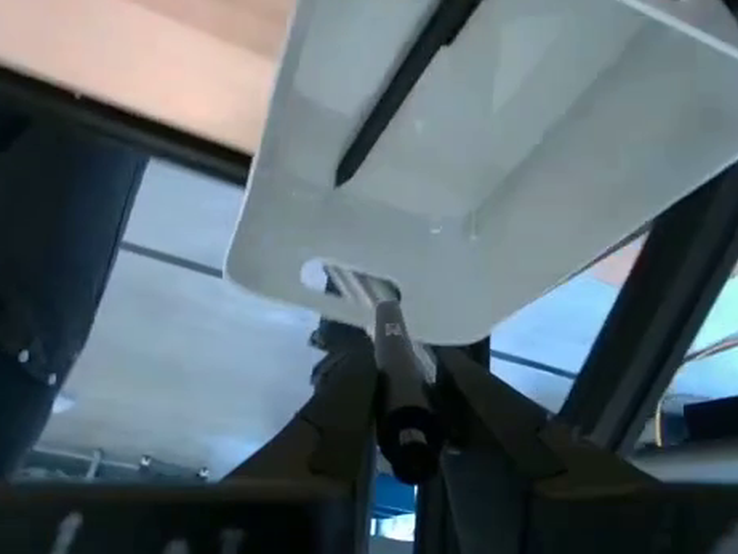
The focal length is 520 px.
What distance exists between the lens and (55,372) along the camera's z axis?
642mm

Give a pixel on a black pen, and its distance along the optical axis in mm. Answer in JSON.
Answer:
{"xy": [401, 389], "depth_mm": 88}

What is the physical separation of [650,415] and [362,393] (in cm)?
14.2

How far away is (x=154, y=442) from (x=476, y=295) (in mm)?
4821

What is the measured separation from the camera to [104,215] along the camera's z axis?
721mm

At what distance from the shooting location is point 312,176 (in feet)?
0.96

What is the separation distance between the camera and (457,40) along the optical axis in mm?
216

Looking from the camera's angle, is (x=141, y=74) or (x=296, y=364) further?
(x=296, y=364)

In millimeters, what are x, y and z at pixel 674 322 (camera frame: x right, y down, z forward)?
(100, 15, 169)

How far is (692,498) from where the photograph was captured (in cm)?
3.8

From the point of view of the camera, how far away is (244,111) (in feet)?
0.89

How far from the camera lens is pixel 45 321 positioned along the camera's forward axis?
624 millimetres

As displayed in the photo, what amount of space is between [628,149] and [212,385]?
3.10 m

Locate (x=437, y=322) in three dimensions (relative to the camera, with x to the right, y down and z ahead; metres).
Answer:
(0.038, 0.025, 0.289)

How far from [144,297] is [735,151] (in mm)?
2285

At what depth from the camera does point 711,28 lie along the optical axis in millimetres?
130

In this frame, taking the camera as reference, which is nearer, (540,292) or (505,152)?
(540,292)

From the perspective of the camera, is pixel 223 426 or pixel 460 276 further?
pixel 223 426
